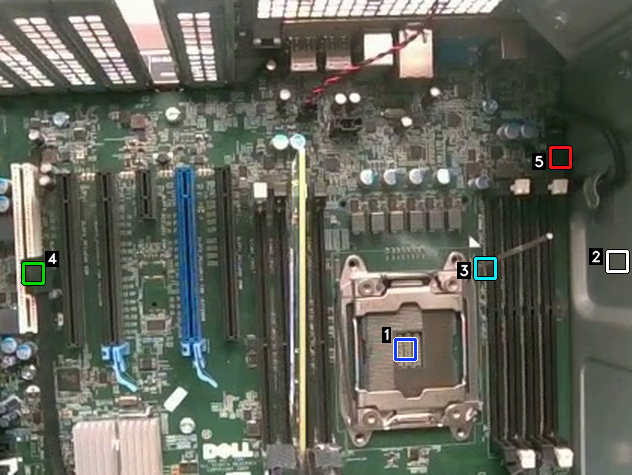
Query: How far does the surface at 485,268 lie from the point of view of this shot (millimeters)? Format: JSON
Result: {"result_mm": 332}
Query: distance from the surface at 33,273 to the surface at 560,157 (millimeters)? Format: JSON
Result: {"result_mm": 287}
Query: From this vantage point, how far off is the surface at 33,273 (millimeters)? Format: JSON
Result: {"result_mm": 281}
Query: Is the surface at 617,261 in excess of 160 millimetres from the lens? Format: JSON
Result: {"result": true}
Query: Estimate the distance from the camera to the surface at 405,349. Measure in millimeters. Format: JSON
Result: {"result_mm": 323}
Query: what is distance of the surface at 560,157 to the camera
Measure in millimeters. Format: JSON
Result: {"result_mm": 342}
